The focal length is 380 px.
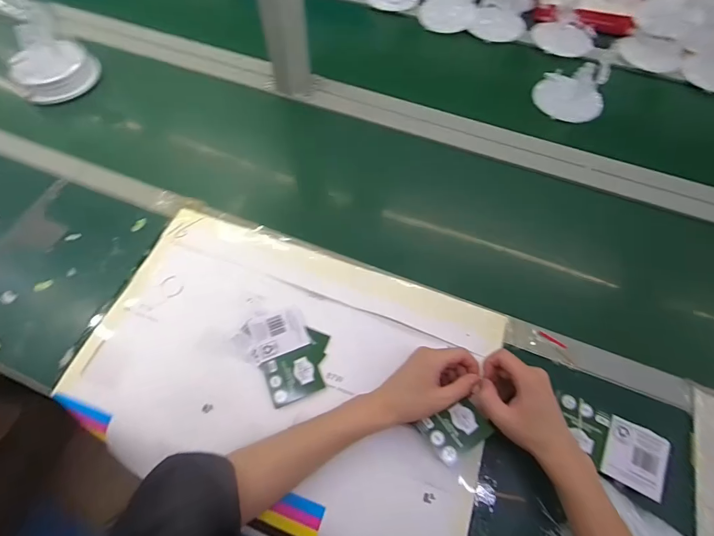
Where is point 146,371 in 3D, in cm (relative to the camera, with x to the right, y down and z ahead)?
(-28.2, 13.9, 50.8)

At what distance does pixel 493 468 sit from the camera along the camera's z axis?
454 mm

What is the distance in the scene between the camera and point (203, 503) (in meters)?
0.35

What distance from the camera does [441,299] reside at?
548 millimetres

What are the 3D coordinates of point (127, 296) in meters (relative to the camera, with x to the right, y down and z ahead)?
(-0.338, 0.041, 0.559)

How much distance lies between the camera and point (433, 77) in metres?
0.99

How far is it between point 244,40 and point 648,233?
4.167 ft

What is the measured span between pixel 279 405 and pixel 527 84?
2.655 feet

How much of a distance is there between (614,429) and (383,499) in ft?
0.95

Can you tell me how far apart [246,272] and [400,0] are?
0.77 metres

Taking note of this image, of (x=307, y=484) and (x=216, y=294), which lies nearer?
(x=307, y=484)

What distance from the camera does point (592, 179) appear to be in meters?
0.86

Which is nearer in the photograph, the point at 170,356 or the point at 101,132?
the point at 170,356

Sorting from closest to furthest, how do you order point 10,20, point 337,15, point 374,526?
1. point 374,526
2. point 10,20
3. point 337,15

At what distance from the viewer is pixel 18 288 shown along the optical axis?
56.7cm

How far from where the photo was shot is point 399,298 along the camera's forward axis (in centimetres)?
56.6

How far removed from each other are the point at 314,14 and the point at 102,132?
1.982 feet

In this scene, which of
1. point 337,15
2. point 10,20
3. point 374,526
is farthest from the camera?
point 337,15

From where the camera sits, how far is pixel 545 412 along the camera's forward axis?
421 millimetres

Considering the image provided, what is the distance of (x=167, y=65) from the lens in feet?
2.69

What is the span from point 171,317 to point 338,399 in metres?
0.27

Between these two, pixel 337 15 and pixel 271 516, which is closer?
pixel 271 516

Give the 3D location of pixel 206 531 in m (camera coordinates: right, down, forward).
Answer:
(-0.134, 0.235, 0.338)
